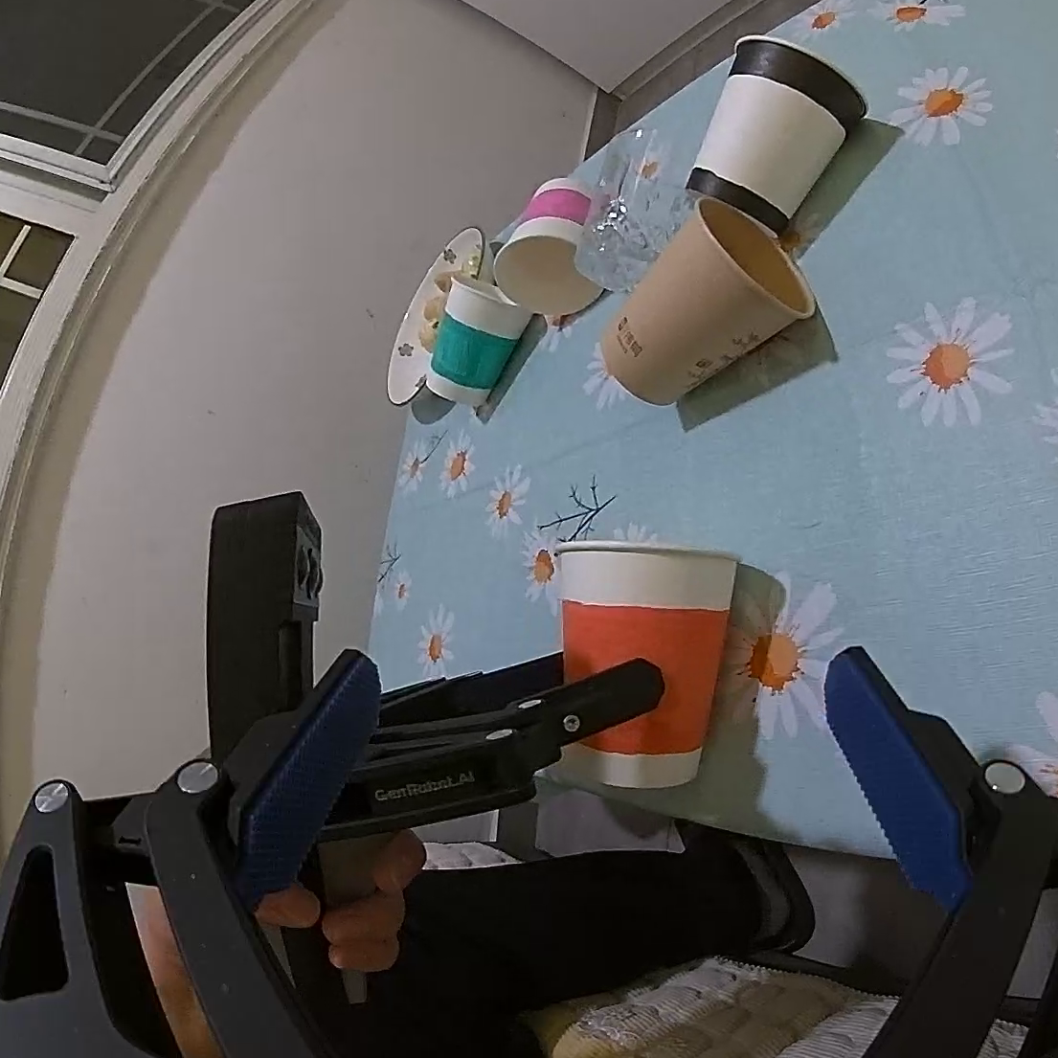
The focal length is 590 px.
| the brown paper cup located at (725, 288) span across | 6cm |
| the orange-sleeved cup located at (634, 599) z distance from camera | 21cm |
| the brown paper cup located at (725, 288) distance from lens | 22cm |
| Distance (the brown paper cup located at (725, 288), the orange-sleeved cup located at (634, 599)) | 13cm |
